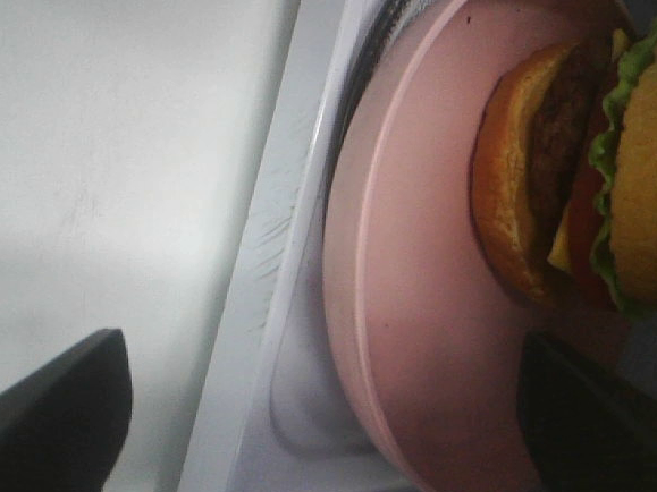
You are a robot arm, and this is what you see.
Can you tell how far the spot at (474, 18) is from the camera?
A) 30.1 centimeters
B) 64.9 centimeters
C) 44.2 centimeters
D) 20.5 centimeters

D

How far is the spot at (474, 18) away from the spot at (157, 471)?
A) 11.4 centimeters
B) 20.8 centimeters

B

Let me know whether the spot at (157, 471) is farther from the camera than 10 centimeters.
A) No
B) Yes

B

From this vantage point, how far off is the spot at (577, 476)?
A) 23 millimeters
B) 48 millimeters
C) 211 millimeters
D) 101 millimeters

D

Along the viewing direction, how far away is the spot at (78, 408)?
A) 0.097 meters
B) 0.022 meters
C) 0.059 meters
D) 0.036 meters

A

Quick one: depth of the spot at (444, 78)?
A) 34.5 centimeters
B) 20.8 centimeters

B

